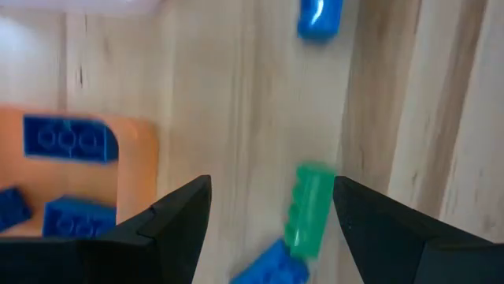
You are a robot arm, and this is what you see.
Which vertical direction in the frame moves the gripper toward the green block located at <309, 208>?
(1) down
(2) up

1

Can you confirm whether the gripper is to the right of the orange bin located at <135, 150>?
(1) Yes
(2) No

1

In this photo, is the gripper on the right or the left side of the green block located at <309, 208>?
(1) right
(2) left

2

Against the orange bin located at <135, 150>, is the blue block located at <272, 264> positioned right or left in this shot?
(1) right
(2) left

1

